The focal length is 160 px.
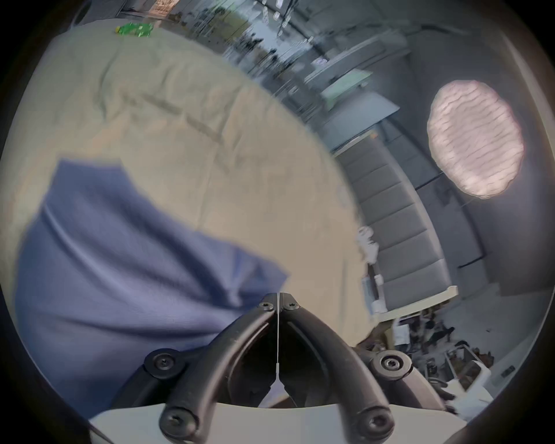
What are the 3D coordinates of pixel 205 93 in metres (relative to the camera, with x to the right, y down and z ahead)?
(-0.159, -0.286, 0.268)

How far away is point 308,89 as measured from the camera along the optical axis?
231.1 centimetres

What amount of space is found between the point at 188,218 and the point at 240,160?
0.155 m

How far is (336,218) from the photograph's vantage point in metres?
0.542

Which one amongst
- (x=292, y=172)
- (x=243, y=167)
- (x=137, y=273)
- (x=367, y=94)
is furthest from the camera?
(x=367, y=94)

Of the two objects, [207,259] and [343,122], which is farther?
[343,122]

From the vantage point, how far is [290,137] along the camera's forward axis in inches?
21.64

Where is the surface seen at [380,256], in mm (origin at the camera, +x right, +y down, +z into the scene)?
(532, 175, 739)

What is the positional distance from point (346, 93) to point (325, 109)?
712 millimetres

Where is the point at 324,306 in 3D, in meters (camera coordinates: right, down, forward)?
(0.088, 0.160, 0.279)

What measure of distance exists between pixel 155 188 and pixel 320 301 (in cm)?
30.5

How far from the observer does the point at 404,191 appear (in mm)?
730

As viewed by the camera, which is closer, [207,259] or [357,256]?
[207,259]

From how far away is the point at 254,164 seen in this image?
0.295 meters

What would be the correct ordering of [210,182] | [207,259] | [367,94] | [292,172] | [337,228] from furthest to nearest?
1. [367,94]
2. [337,228]
3. [292,172]
4. [210,182]
5. [207,259]

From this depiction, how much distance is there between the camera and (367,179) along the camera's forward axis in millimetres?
922

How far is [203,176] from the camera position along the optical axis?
19.3 centimetres

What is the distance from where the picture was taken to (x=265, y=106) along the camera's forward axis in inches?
20.88

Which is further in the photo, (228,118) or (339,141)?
(339,141)

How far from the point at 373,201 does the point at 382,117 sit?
230.5 centimetres

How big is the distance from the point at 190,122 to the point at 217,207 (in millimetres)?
156

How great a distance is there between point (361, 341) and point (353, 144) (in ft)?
4.061

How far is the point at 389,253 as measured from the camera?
2.328 feet
